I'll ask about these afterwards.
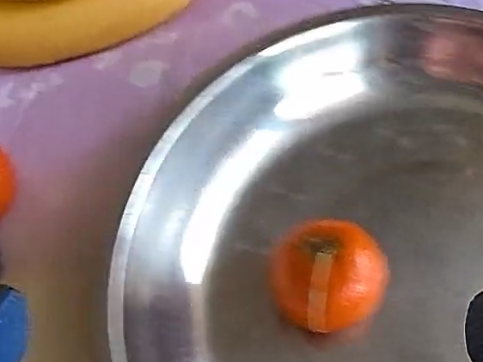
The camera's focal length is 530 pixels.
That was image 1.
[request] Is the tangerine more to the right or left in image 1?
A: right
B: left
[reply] A
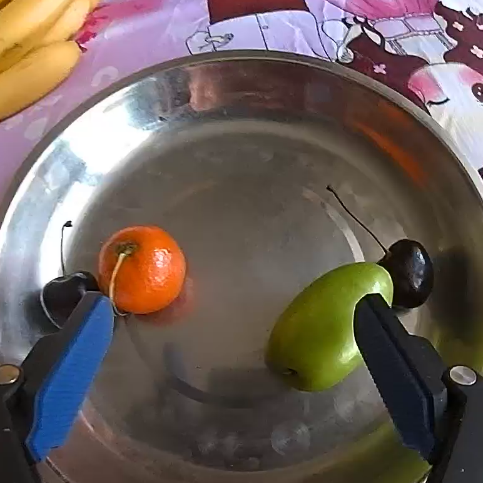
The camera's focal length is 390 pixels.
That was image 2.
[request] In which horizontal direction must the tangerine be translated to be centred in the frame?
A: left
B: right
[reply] B
